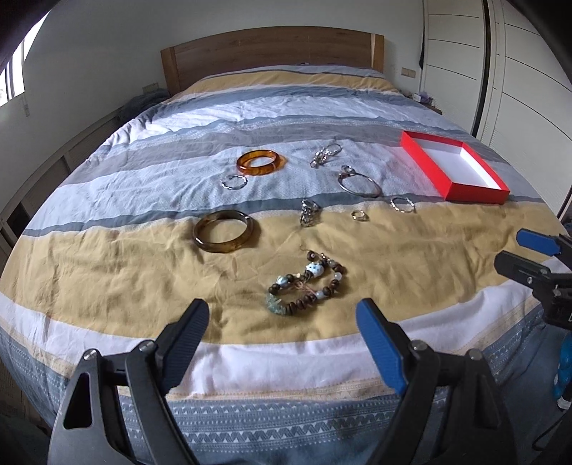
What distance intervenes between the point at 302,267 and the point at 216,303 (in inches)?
3.57

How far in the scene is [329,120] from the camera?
552 mm

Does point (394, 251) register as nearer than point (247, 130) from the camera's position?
Yes

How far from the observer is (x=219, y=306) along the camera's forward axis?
0.193 metres

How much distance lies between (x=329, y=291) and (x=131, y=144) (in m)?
0.762

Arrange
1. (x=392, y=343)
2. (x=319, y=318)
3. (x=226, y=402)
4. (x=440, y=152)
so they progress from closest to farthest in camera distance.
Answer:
(x=392, y=343), (x=226, y=402), (x=319, y=318), (x=440, y=152)

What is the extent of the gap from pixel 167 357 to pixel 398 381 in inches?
3.32

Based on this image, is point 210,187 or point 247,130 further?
point 247,130

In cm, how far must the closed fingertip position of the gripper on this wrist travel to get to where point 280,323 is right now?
6.3

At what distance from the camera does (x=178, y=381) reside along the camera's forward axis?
0.218 feet

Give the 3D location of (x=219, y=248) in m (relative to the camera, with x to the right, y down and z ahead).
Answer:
(-0.070, 0.009, 0.237)

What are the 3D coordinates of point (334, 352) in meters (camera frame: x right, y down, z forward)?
(0.043, 0.092, 0.161)

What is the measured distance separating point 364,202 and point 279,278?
166 mm

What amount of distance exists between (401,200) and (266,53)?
1.719m

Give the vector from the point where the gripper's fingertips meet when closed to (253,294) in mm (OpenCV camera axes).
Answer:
(-27, 14, 67)

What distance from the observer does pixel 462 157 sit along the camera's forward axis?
39.6 centimetres

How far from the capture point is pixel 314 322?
179 mm

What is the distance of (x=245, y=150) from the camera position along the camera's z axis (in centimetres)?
40.3

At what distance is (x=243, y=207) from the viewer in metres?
0.293

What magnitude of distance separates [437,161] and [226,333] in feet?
1.686

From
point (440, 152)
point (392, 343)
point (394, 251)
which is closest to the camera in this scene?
point (392, 343)

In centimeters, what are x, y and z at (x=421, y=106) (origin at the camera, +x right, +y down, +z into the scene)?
(74.9, -72.5, 84.4)

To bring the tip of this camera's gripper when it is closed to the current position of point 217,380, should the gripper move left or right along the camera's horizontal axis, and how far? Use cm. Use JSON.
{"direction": "left", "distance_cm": 5.4}

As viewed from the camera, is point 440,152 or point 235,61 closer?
point 440,152

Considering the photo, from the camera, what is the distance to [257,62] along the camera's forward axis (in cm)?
128.7

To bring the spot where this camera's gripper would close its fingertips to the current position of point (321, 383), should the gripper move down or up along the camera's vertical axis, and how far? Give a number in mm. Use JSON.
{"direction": "down", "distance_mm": 76}

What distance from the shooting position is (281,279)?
0.198 meters
